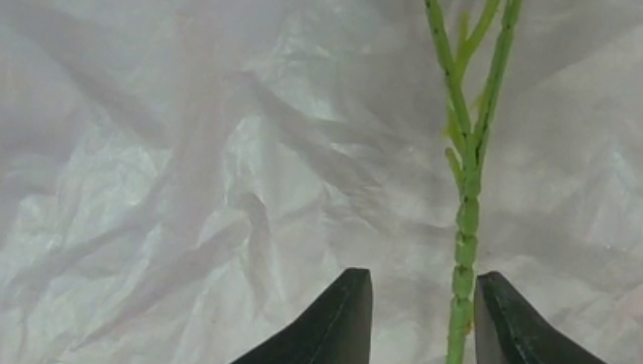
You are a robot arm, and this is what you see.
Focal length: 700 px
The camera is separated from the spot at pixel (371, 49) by 20.3 cm.
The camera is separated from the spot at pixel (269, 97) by 21.2 cm.
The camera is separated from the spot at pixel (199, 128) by 21.9 cm.
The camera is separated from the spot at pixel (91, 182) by 22.9 cm.
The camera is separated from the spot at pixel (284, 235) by 21.8 cm.
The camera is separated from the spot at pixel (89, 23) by 22.4 cm.
